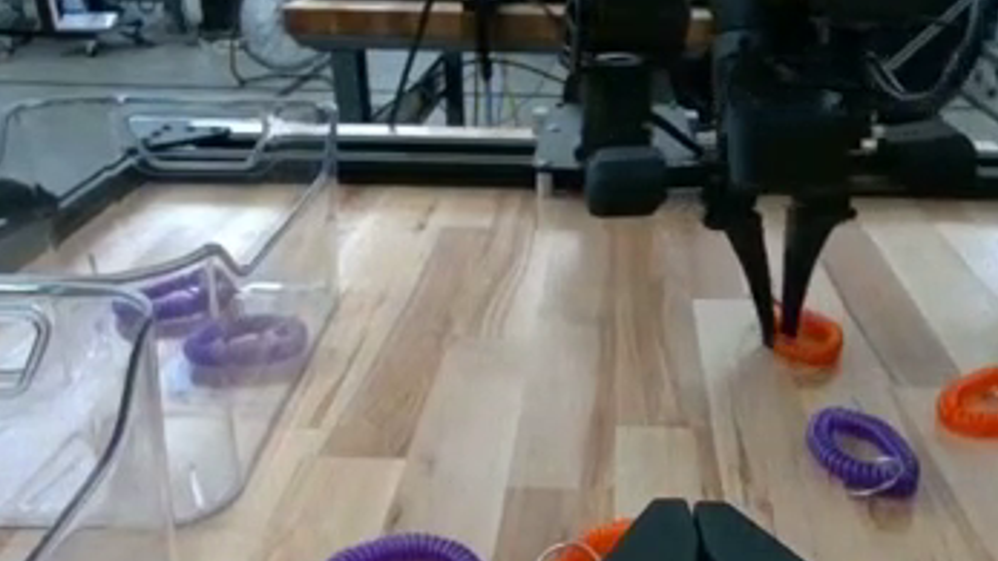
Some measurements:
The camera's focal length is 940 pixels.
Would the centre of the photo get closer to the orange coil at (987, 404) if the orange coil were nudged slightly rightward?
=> no
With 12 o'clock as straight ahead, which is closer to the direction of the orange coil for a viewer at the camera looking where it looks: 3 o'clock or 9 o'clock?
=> 3 o'clock
